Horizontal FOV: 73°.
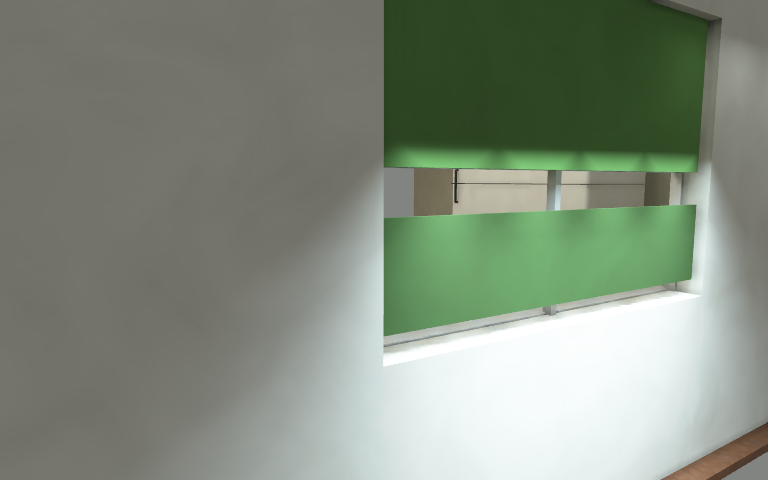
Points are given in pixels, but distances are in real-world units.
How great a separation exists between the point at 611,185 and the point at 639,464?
6.787 feet

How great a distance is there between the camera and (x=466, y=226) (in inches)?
70.74

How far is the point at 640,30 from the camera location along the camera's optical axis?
2.218 meters

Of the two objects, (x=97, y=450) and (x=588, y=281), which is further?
(x=588, y=281)

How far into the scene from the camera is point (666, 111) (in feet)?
7.805

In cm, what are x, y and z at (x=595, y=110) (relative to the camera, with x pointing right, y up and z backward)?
(86.5, 52.9, -211.2)

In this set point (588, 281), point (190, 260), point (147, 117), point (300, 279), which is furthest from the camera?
point (588, 281)

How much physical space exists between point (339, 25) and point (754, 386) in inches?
124.64

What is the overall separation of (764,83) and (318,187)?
2.655 m

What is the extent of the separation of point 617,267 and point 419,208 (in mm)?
4903

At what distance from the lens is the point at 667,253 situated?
2.488 m

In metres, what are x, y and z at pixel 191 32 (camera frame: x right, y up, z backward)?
(-0.457, 0.492, -1.225)

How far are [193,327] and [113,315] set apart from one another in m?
0.184

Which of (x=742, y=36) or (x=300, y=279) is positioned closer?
(x=300, y=279)

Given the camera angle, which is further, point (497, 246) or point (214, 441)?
point (497, 246)

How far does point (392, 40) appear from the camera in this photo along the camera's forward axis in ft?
5.167

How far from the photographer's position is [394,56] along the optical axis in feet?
5.197

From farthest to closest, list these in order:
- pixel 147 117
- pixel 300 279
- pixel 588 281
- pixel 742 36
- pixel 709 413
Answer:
pixel 709 413 → pixel 742 36 → pixel 588 281 → pixel 300 279 → pixel 147 117

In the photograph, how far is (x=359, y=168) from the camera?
1.500m

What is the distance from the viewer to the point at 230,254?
132.5 cm

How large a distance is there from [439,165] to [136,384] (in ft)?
3.572

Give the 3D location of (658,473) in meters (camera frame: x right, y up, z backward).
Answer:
(1.358, -1.155, -2.555)

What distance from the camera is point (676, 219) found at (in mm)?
2501
